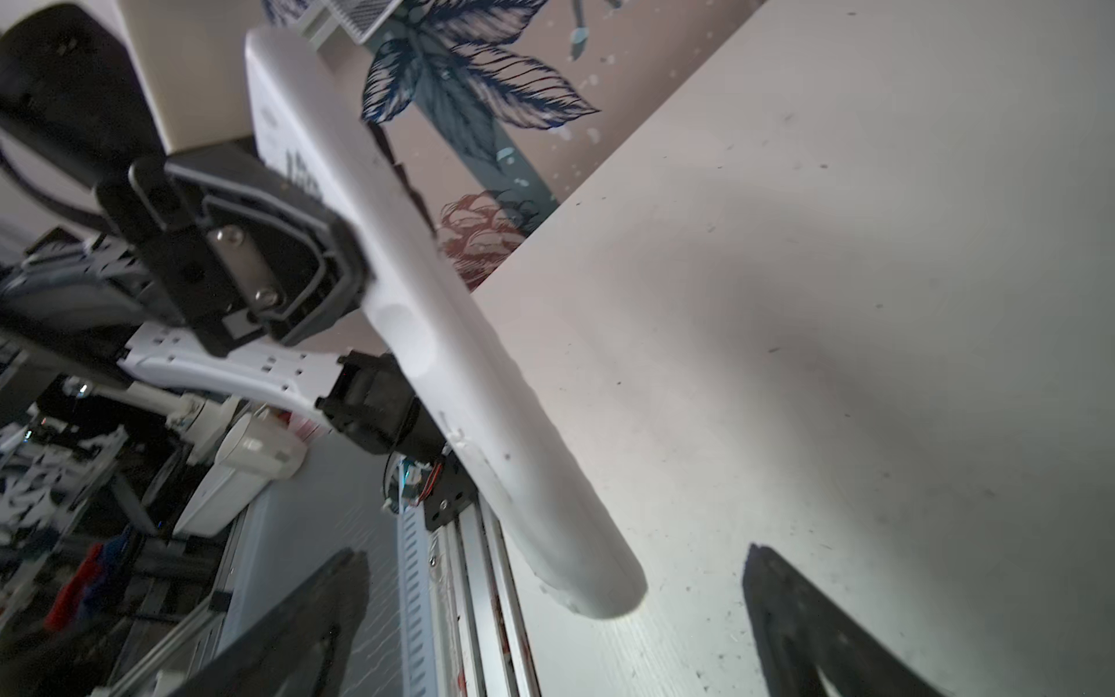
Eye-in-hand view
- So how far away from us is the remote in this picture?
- About 107mm.
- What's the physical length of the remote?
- About 175mm.
